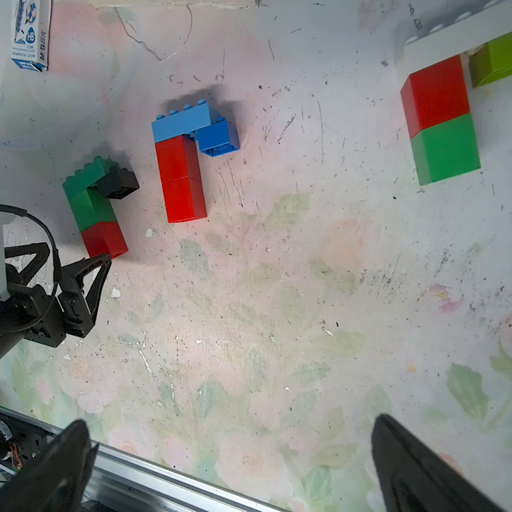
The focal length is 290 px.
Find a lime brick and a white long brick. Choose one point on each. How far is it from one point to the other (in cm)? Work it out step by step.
Lime brick: pixel (510, 52), depth ≈ 19.5 cm
White long brick: pixel (457, 38), depth ≈ 20.4 cm
Gap across the image ≈ 3.3 cm
Depth gap = 20.4 - 19.5 = 0.9 cm
Total distance = √(gap across the image² + depth gap²) = √(3.3² + 0.9²) = 3.4 cm
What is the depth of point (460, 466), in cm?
27.5
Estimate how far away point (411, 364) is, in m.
0.276
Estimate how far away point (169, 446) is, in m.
0.394
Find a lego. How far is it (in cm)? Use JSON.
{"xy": [180, 172], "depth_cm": 29.5}
